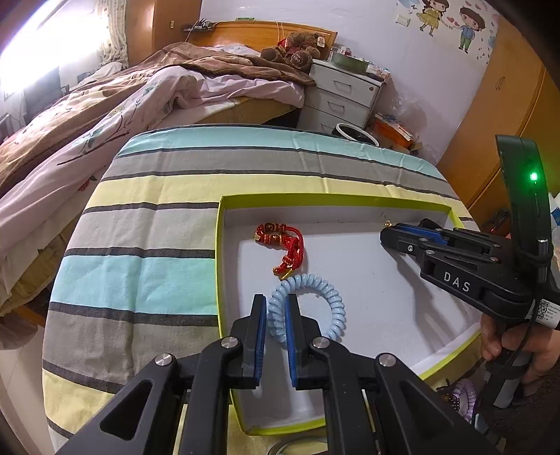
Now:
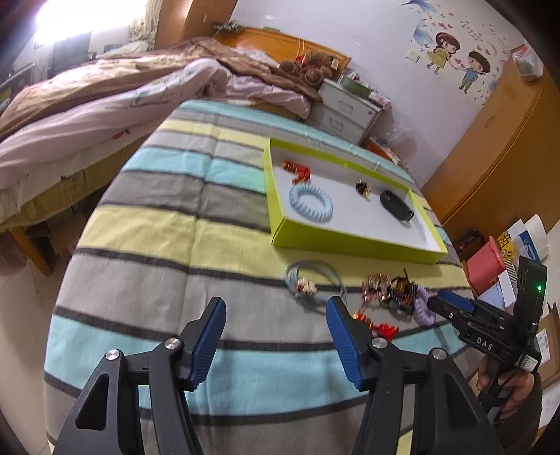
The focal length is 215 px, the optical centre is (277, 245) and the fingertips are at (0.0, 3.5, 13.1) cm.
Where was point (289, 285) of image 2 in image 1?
out of view
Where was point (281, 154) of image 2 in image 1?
[253, 214]
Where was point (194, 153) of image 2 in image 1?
[118, 255]
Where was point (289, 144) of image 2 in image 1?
[265, 195]
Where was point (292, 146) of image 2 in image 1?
[269, 198]
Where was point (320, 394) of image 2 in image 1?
out of view
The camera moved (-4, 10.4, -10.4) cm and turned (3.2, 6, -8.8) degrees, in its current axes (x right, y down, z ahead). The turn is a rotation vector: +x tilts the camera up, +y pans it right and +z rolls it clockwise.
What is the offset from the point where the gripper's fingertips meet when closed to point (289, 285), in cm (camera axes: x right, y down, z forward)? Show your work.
Match in image 1: out of view, so can't triangulate
Estimated depth ≈ 16.8 cm
Right of the camera = (x - centre x) * depth / focal length = (289 - 277) * 16.8 / 215 = 0.9 cm
Down from the camera = (y - centre y) * depth / focal length = (285 - 245) * 16.8 / 215 = 3.1 cm
From the fingertips = (right, down, depth) - fingertips = (0.9, 3.1, 16.8) - (0.0, 3.5, 13.1) = (0.9, -0.4, 3.7) cm
Would closing now pinch that exact spot? no
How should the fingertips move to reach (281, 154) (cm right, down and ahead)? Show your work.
Match in image 1: (253, 214)
Lens distortion: too large to triangulate
Estimated depth ≈ 27.0 cm
Right of the camera ≈ 0.5 cm
Down from the camera ≈ -12.2 cm
From the fingertips = (right, down, depth) - fingertips = (0.5, -12.2, 27.0) - (0.0, 3.5, 13.1) = (0.5, -15.7, 13.9) cm
Would closing now pinch that exact spot? no
